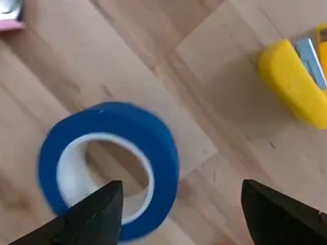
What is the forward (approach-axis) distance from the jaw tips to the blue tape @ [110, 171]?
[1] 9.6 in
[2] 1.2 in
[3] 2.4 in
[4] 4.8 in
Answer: [2]
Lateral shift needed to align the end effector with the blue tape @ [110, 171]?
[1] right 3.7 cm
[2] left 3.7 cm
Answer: [2]
